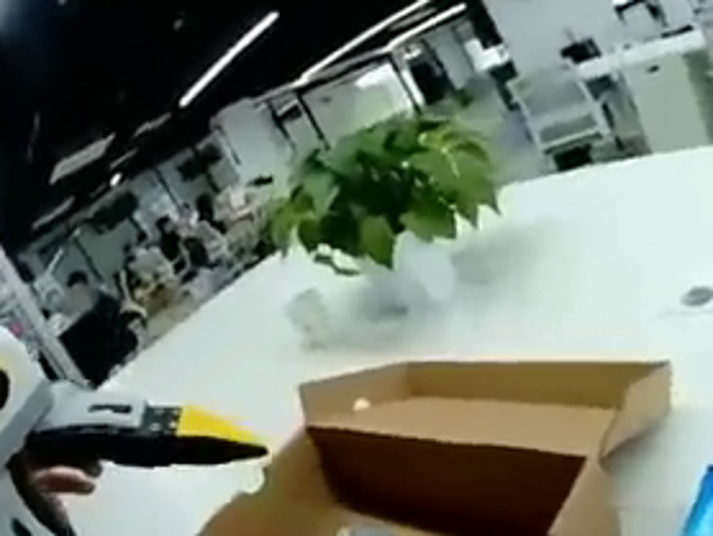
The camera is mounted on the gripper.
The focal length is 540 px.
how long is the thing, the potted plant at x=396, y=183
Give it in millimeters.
about 351 mm
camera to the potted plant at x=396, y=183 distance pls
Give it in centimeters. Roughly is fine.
about 76 cm
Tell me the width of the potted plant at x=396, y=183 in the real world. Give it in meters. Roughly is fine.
about 0.21 m
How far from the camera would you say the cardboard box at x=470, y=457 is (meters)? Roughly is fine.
about 0.37 m
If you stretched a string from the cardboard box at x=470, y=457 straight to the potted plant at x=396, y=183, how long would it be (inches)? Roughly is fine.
about 20 in
